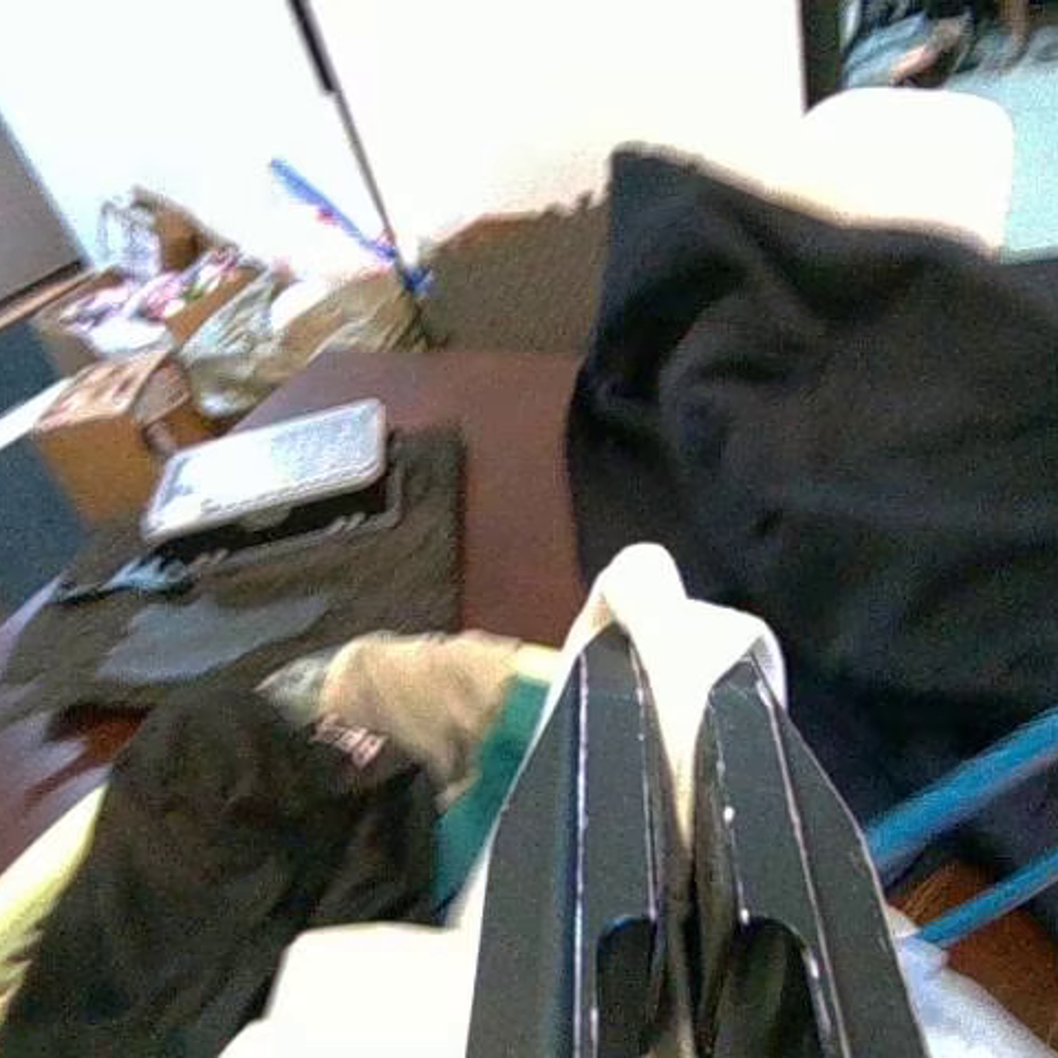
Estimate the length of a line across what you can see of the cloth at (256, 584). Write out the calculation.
Real span ≈ 28.9 cm
Endpoints: (9, 661), (460, 522)
Apparent span = √((460 − 9)² + (661 − 522)²) = 472 px
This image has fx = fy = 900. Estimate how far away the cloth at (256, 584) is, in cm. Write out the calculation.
Depth = focal length × real span ÷ apparent span = 900 × 28.9 ÷ 472 = 55.1 cm
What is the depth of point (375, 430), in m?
0.59
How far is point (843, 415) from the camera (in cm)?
36.3
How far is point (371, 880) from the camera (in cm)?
35.3
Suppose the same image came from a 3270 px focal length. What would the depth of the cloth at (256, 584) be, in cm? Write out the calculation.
Depth = focal length × real span ÷ apparent span = 3270 × 28.9 ÷ 472 = 200.2 cm
